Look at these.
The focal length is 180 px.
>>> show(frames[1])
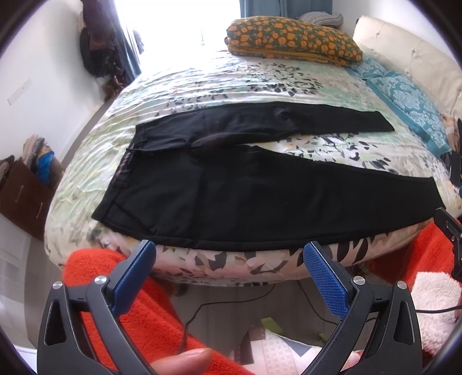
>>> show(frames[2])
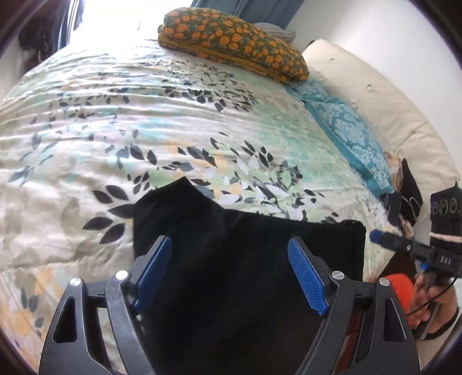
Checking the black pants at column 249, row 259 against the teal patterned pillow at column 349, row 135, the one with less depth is the black pants.
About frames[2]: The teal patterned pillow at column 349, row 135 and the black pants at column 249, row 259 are 86.2 centimeters apart.
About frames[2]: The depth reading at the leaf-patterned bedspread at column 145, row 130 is 29.4 centimeters.
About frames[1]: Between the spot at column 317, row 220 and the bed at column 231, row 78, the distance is 69.8 centimeters.
